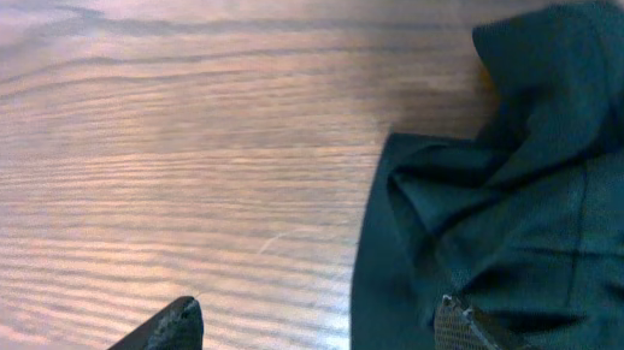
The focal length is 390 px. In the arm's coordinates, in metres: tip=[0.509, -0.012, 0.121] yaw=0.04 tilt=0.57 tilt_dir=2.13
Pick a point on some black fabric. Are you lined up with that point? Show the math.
Black fabric: pixel (601, 259)
Where the gripper would land: (387, 246)
Error right in the picture ≈ 0.097 m
Error up in the picture ≈ 0.001 m
Picture right, in the arm's axes = (cos(yaw), sin(yaw)) = (cos(0.04), sin(0.04)) = (0.999, 0.040)
Picture up, in the arm's axes = (-sin(yaw), cos(yaw)) = (-0.040, 0.999)
Move = error right · picture right + error up · picture up = 0.097 · (0.999, 0.040) + 0.001 · (-0.040, 0.999) = (0.097, 0.005) m
Target = tip + move = (0.509, -0.012) + (0.097, 0.005) = (0.606, -0.007) m
Distance to move = √(0.097² + 0.005²) = 0.097 m
Lined up (within 0.02 m)? 0.097 ≥ 0.02, so no
